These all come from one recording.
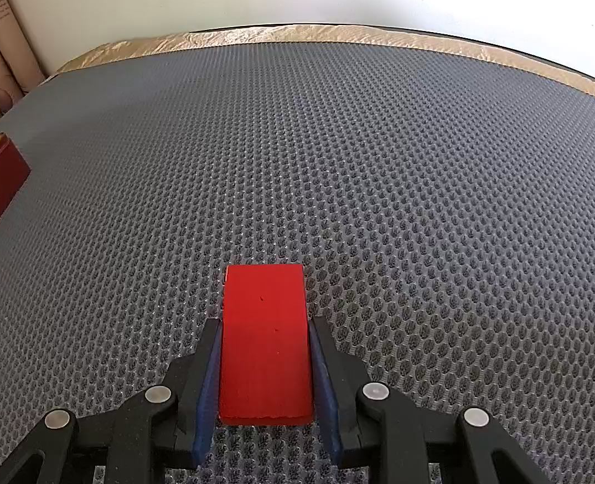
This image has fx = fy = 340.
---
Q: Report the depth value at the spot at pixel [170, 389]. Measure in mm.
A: 76 mm
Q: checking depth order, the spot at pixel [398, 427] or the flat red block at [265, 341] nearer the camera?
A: The spot at pixel [398, 427]
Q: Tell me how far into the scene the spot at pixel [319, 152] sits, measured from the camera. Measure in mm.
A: 202 mm
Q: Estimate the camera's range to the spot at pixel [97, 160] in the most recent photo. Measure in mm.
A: 243 mm
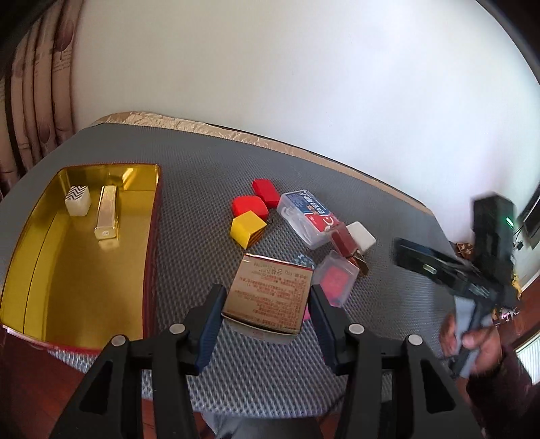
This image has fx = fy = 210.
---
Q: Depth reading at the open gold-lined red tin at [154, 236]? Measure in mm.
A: 212 mm
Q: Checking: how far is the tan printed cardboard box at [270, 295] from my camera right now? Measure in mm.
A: 102 mm
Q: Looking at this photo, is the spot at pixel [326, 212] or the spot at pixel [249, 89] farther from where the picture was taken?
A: The spot at pixel [249, 89]
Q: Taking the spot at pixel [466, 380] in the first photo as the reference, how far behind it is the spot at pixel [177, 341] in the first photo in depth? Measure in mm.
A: 24 mm
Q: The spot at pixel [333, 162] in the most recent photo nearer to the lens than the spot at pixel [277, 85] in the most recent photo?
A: No
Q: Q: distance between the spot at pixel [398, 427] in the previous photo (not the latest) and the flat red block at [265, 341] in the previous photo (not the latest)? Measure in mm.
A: 58 mm
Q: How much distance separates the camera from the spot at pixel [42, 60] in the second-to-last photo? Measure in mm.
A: 542 mm
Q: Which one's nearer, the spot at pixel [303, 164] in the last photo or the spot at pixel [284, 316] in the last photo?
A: The spot at pixel [284, 316] in the last photo
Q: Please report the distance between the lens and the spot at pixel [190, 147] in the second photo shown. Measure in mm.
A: 383 mm
